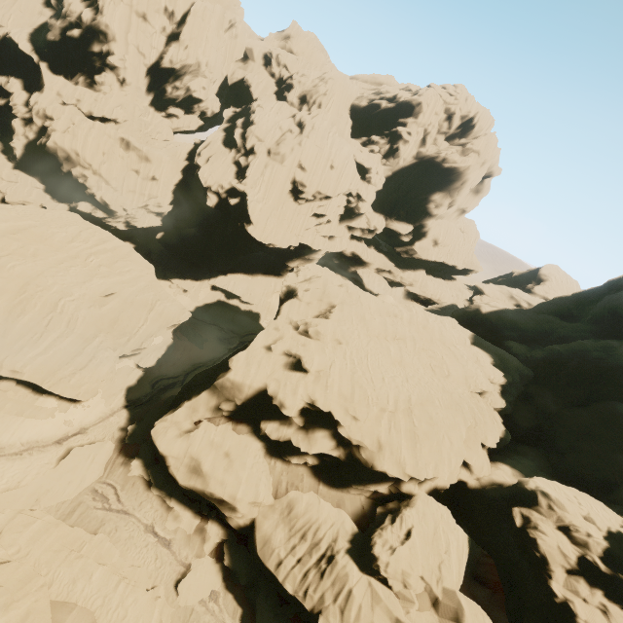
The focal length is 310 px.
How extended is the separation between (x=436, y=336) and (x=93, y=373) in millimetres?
35572

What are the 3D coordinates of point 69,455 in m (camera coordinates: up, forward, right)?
(-11.69, 25.36, -19.69)

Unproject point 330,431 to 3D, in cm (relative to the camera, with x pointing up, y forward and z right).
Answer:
(-937, 2427, 148)

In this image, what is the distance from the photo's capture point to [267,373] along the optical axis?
2758 cm

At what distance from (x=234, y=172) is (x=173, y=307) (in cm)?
2775

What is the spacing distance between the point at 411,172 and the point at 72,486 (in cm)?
7682

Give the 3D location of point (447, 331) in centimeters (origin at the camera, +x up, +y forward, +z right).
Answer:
(-234, 3647, 1590)

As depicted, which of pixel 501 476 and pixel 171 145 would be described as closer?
pixel 501 476

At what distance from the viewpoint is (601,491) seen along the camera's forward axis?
24.2 metres

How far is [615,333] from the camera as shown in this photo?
34969mm

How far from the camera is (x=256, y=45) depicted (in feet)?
219

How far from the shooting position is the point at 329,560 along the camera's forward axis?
19.5 meters

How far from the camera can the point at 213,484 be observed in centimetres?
2284

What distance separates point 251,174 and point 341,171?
1664 cm

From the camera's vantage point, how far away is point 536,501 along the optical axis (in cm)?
2014

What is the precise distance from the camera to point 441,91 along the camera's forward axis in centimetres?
6372

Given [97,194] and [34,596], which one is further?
[97,194]

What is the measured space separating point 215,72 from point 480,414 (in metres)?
68.5

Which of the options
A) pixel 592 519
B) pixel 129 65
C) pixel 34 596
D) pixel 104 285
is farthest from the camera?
pixel 129 65

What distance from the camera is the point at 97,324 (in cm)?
3175

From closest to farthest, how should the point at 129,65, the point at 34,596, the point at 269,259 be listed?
the point at 34,596 < the point at 129,65 < the point at 269,259

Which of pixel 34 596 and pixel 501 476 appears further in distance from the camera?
pixel 501 476

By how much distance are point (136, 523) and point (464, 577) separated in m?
29.2
